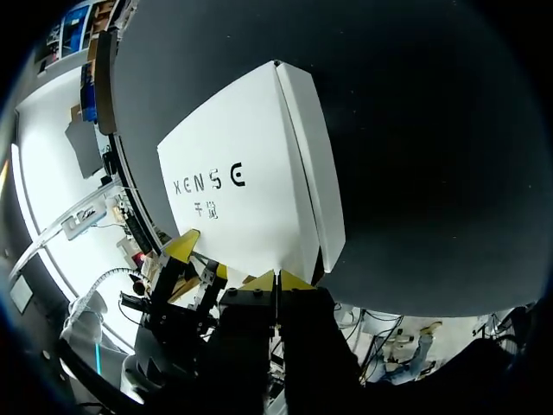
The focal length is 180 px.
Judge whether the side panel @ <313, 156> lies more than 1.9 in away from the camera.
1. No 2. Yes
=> 2.
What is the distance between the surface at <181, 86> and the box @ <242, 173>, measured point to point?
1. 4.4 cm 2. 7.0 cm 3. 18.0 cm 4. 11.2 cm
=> 3.
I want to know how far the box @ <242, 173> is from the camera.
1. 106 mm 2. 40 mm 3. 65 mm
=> 1.
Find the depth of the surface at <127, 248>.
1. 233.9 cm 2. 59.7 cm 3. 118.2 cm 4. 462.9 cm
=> 1.
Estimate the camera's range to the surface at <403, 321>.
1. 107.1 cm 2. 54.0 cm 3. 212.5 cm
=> 1.
